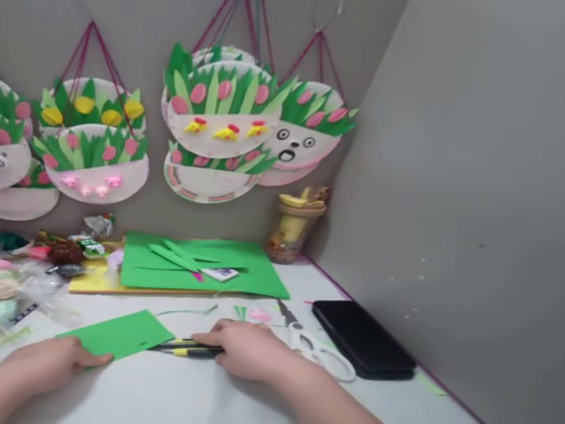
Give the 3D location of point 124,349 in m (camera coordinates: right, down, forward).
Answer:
(-0.197, 0.238, 0.394)

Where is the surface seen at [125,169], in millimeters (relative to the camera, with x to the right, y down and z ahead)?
(-257, -100, 559)

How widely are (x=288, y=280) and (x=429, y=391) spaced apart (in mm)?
302

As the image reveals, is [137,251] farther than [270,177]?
No

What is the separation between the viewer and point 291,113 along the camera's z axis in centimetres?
64.9

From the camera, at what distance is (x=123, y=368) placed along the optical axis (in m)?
0.363

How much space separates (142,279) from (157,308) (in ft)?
0.266

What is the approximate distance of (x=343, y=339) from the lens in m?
0.520

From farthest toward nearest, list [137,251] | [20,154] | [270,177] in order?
[270,177], [137,251], [20,154]

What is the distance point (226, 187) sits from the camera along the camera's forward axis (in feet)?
2.092

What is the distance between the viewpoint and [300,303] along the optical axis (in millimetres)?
613

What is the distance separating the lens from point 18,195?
54.0cm

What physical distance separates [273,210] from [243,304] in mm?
280

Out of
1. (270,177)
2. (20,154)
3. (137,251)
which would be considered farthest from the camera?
(270,177)

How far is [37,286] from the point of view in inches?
16.03

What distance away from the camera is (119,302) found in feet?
1.598

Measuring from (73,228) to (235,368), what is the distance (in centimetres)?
47.7

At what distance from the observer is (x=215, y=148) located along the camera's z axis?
0.588m

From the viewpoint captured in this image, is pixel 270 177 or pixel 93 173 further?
pixel 270 177

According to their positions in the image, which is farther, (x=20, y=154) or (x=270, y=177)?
(x=270, y=177)

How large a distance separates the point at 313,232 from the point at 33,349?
0.599 metres

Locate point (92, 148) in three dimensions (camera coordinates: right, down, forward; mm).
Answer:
(-300, -145, 530)

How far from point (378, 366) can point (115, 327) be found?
1.185ft
